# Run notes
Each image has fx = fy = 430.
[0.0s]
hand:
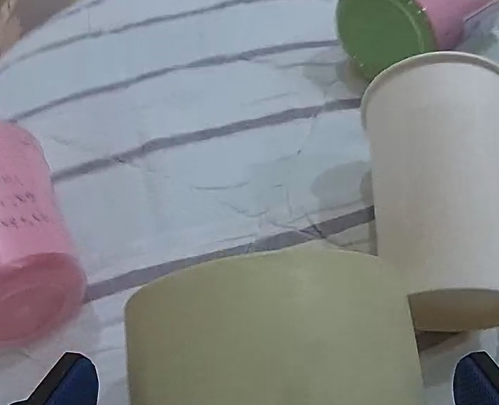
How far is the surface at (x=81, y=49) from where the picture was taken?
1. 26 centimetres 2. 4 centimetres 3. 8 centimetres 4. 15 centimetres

1. 26 centimetres

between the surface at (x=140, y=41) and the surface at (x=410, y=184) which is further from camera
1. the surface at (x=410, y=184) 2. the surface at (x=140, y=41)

2. the surface at (x=140, y=41)

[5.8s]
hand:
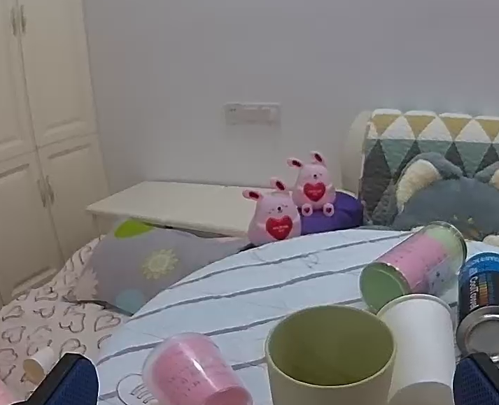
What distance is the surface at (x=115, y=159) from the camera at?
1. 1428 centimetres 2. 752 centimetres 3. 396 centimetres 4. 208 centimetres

4. 208 centimetres

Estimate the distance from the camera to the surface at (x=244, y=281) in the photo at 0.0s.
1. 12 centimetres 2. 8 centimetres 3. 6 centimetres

2. 8 centimetres

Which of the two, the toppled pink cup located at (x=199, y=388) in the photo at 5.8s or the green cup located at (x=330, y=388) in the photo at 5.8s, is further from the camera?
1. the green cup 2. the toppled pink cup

2. the toppled pink cup

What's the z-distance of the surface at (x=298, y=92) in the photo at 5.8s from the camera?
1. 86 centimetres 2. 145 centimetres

2. 145 centimetres

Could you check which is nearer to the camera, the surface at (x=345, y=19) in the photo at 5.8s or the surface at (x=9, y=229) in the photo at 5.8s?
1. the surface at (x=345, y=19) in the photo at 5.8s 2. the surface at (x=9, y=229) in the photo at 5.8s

1. the surface at (x=345, y=19) in the photo at 5.8s

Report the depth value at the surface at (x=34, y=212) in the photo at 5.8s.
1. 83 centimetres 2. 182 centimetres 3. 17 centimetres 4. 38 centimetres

2. 182 centimetres

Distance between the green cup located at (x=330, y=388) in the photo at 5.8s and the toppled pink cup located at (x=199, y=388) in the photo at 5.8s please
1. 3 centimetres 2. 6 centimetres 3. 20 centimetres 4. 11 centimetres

4. 11 centimetres

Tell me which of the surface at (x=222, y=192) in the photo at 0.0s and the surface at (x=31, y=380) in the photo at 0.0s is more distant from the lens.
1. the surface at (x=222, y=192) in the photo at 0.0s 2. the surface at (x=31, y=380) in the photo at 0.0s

1. the surface at (x=222, y=192) in the photo at 0.0s

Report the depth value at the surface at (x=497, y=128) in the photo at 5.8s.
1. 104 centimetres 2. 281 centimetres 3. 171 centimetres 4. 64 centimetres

1. 104 centimetres

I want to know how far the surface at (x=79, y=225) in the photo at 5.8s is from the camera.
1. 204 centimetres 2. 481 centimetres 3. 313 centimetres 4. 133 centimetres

1. 204 centimetres

